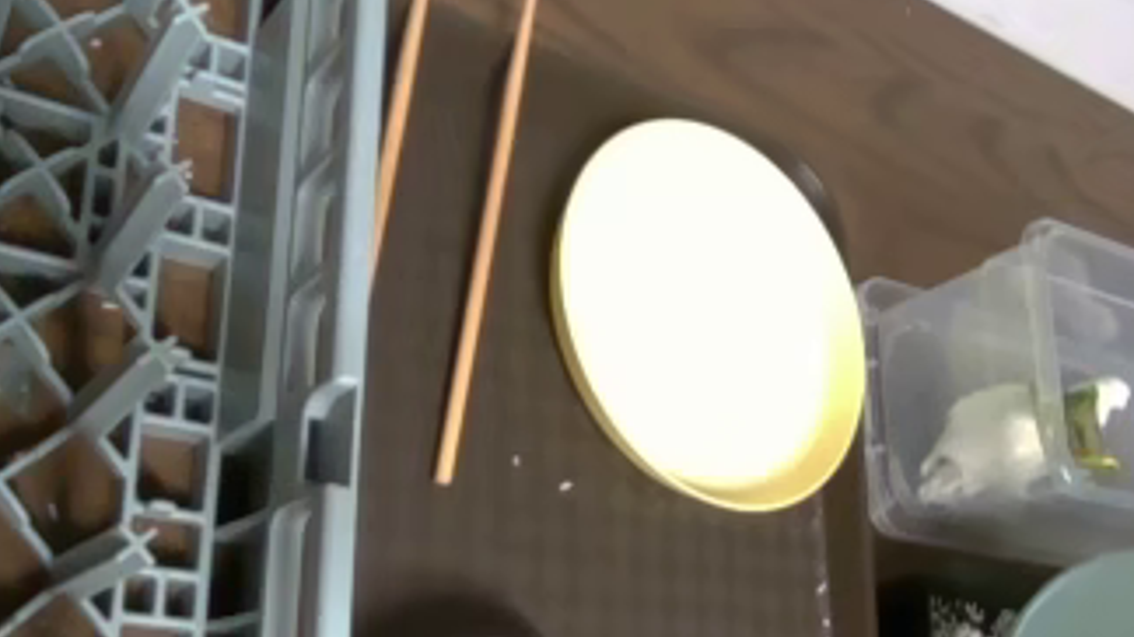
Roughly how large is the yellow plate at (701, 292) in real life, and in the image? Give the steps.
Physical size ≈ 18.4 cm
Edges: (641, 124), (770, 509)
Apparent size = √((770 - 641)² + (509 - 124)²) = 406 px
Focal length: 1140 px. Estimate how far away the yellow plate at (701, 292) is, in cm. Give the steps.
Distance from the camera = focal length × physical size / apparent size = 1140 × 18.4 / 406 = 51.7 cm
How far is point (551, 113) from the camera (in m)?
0.512
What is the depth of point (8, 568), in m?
0.352
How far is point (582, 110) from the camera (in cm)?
52.2
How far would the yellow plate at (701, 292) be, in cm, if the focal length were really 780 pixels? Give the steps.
Distance from the camera = focal length × physical size / apparent size = 780 × 18.4 / 406 = 35.3 cm
